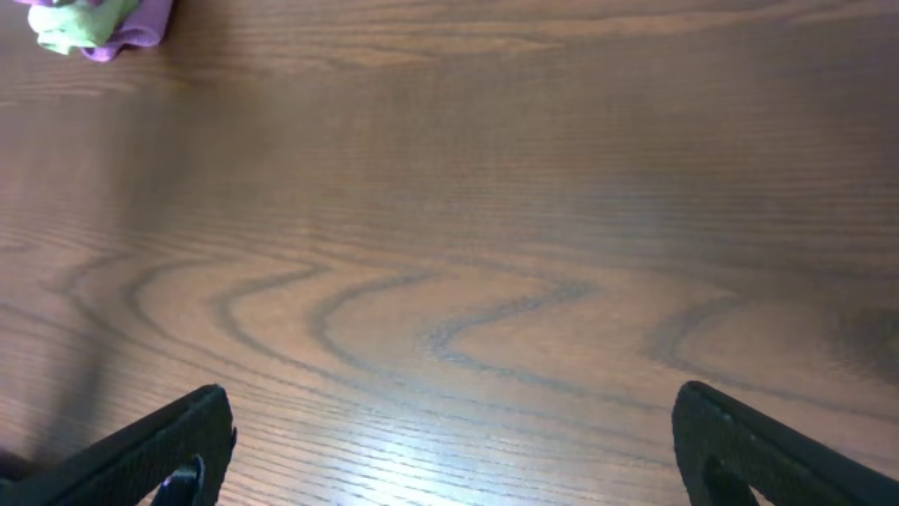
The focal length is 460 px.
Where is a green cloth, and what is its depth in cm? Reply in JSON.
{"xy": [76, 26], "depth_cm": 46.9}
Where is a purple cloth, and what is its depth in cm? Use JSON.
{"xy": [142, 30], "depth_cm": 48.4}
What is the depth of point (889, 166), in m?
0.25
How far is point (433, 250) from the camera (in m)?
0.32
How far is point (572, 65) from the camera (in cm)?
32.6
